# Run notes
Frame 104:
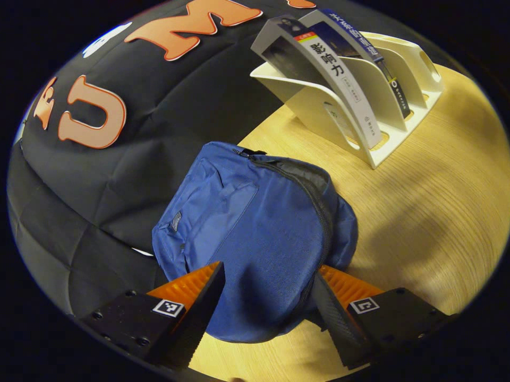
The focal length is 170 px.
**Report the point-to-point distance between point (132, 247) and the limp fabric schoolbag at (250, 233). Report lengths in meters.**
0.834

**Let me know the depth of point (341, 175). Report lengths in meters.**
0.216

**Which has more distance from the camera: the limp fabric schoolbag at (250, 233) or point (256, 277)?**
limp fabric schoolbag at (250, 233)

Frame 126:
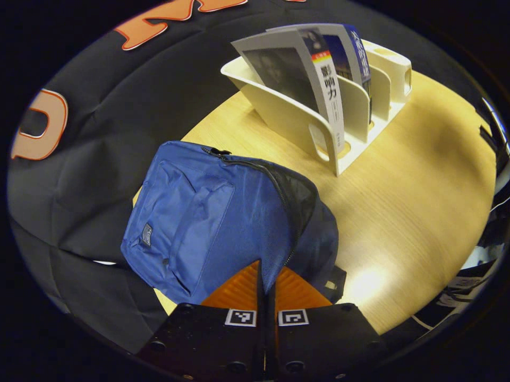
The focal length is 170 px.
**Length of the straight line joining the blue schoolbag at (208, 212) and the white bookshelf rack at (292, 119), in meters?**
0.201

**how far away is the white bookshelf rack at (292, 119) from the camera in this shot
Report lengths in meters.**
0.205

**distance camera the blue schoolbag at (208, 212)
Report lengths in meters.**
0.261

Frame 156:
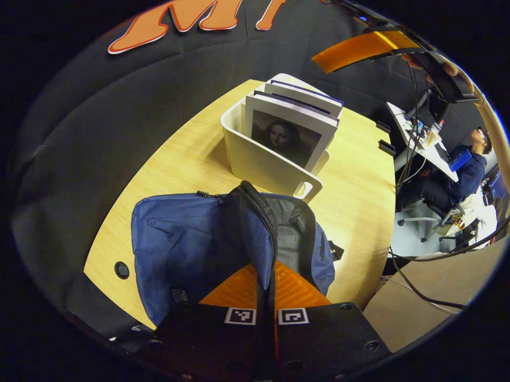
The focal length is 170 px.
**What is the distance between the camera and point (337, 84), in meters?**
0.817

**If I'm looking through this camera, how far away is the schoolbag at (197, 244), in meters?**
0.294

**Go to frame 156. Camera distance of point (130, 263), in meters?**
0.314

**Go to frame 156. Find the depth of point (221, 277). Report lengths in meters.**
0.278

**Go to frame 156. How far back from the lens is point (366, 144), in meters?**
0.555

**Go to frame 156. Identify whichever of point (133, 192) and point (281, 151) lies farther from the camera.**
point (133, 192)

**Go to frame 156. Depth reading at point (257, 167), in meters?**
0.356

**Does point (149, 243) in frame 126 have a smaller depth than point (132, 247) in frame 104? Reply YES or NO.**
YES

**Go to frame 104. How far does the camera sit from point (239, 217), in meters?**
0.234

